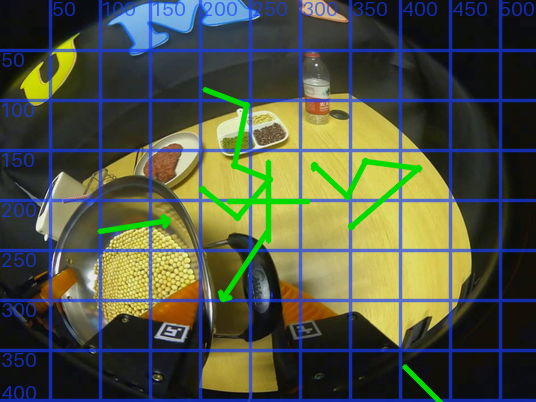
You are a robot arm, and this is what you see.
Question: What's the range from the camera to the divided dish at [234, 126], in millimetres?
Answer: 421 millimeters.

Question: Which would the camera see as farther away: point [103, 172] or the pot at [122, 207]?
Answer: Point [103, 172].

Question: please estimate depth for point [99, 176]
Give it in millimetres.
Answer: 303 millimeters.

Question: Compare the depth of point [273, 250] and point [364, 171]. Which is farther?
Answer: Point [364, 171].

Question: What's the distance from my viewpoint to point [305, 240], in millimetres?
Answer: 257 millimeters.

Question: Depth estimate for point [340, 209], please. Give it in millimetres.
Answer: 274 millimeters.

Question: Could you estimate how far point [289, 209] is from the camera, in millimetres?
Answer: 289 millimeters.

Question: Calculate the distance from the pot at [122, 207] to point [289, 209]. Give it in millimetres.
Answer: 247 millimeters.

